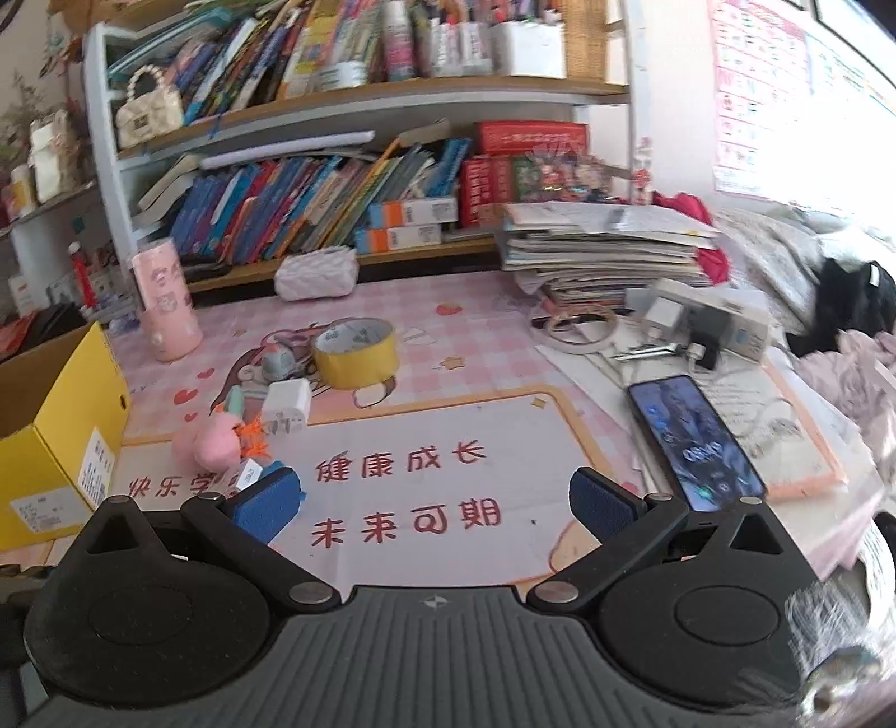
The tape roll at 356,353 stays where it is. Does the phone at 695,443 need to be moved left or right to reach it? left
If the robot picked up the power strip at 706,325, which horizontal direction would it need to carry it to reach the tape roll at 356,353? left
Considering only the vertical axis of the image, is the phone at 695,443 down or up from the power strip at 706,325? down
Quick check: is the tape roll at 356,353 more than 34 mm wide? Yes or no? Yes
